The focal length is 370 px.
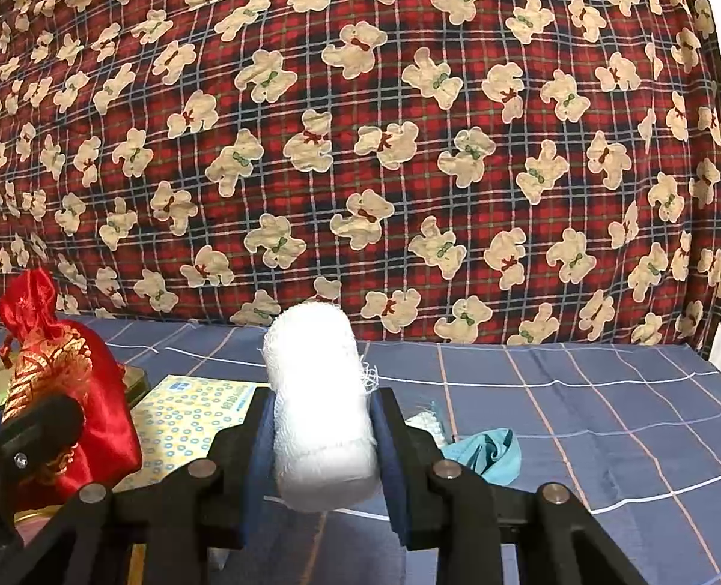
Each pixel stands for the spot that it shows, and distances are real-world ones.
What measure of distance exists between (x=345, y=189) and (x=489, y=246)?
0.188 m

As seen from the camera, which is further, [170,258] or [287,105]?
[170,258]

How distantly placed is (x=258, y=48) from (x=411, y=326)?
0.399 metres

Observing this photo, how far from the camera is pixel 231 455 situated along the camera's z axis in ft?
0.263

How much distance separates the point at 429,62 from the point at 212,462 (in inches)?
17.45

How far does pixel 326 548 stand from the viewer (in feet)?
0.554

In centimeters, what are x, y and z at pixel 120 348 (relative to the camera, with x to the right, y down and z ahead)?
(-30.7, 7.2, 39.9)

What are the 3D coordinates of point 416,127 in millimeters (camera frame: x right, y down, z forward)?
(67, -188, 390)

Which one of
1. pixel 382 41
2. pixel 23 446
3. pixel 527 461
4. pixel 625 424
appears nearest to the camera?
pixel 23 446

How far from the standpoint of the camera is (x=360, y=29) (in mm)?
348

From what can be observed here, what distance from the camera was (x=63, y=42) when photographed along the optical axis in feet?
1.212

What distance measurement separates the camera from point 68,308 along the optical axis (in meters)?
0.520

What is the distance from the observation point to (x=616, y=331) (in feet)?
1.453

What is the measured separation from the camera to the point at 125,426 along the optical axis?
11.0cm

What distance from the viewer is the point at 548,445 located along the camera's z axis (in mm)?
256

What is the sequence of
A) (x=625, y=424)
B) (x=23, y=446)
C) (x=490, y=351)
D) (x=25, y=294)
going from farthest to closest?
(x=490, y=351) → (x=625, y=424) → (x=25, y=294) → (x=23, y=446)

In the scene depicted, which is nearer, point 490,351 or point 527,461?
point 527,461

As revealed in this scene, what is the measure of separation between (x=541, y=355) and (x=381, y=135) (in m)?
0.327

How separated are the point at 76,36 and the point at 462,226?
0.695m

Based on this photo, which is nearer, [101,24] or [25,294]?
[25,294]

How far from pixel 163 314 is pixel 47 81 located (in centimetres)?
47.2

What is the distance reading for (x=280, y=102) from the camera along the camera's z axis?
37.9 cm

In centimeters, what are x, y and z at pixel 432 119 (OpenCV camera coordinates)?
(8.6, -19.9, 38.8)
